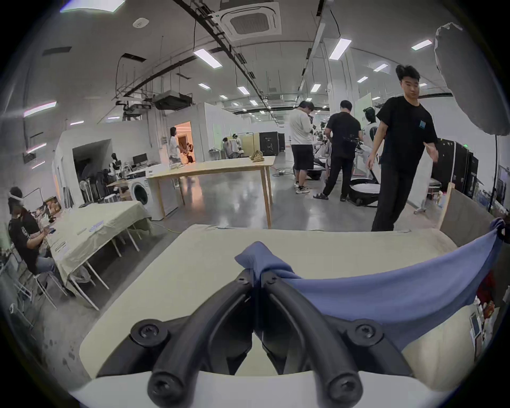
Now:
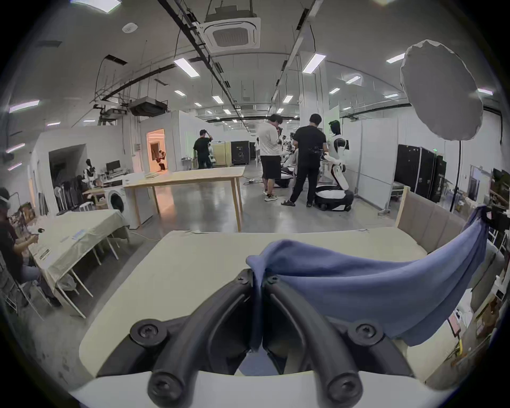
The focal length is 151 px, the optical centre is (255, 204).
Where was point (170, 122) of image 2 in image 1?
[196, 114]
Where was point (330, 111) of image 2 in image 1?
[361, 99]
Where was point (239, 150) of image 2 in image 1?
[268, 141]
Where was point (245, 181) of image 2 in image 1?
[275, 172]
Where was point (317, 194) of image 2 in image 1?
[352, 187]
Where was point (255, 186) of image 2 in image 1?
[285, 177]
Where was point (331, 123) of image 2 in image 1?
[365, 111]
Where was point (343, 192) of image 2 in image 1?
[379, 186]
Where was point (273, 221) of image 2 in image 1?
[305, 215]
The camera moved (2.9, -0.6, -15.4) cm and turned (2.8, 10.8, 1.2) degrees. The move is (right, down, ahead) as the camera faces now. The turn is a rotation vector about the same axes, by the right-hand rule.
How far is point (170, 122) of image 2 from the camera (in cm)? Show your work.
In image 1: (196, 114)
Lens distortion: too large to triangulate
Depth ≈ 537.6 cm
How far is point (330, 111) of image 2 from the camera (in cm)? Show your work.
In image 1: (361, 99)
Lens distortion: too large to triangulate
Depth ≈ 305.7 cm
